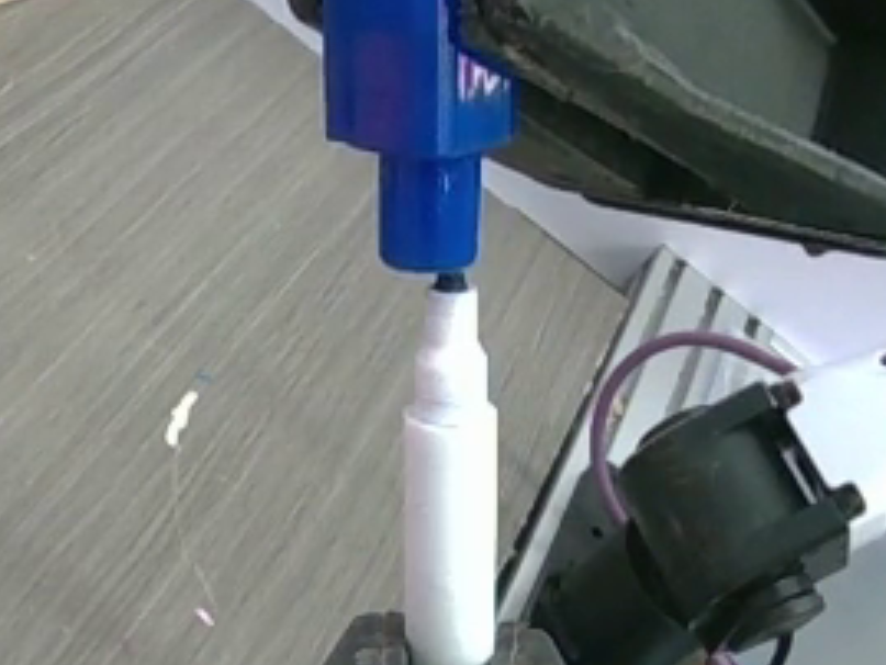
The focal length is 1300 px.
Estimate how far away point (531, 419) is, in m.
0.651
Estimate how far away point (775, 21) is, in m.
0.137
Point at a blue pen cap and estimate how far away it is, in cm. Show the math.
Position in the image: (423, 103)
Edge pixels: (324, 60), (479, 60)
Apparent size = 479 - 324 = 155 px
Actual size ≈ 1.3 cm
Distance = focal length · actual size / apparent size = 1300 · 1.3 / 155 = 10.9 cm
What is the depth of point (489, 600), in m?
0.131
